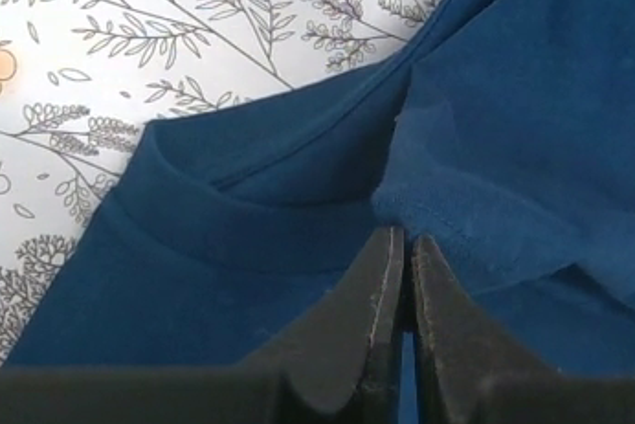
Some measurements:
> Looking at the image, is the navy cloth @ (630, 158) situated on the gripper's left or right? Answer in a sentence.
To grasp the navy cloth, the jaws have to slide right.
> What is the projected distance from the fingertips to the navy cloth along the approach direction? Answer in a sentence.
Along where the gripper points, the separation between its tips and the navy cloth is 8.1 centimeters.
